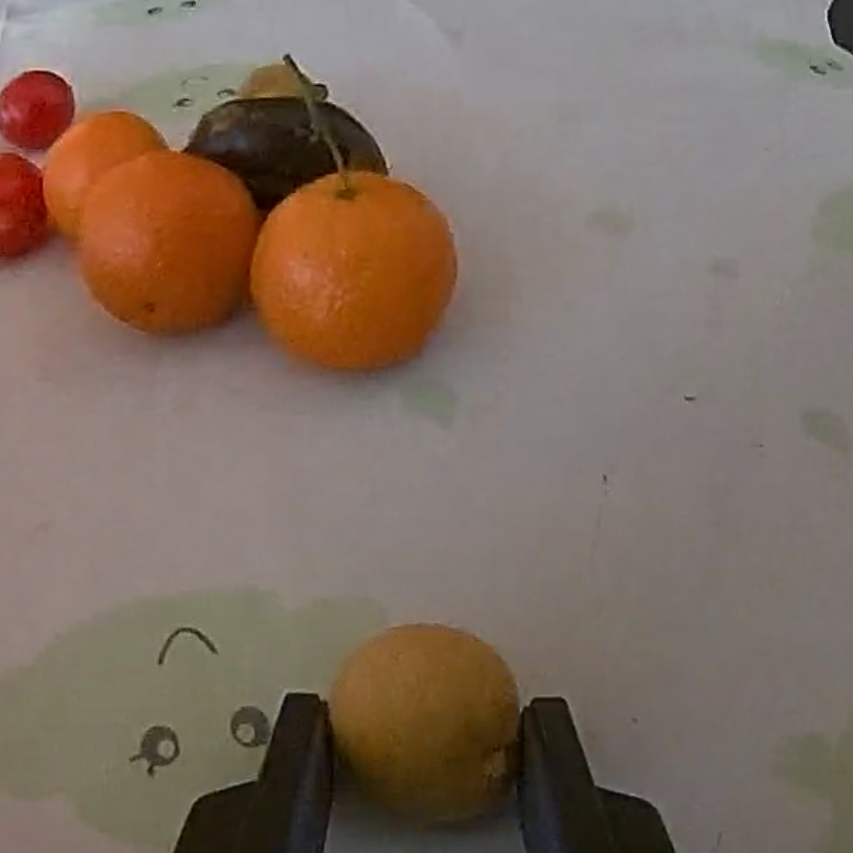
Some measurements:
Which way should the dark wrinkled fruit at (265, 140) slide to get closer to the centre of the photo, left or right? right
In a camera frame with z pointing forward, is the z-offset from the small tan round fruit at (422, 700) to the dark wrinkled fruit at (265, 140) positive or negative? positive
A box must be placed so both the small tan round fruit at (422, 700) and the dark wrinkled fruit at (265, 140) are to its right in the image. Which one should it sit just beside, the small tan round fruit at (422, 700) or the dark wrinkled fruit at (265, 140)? the dark wrinkled fruit
